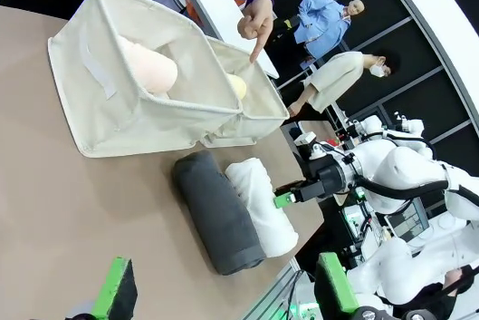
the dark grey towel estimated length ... 20 centimeters
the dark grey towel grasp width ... 8 centimeters
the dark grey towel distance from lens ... 51 centimeters
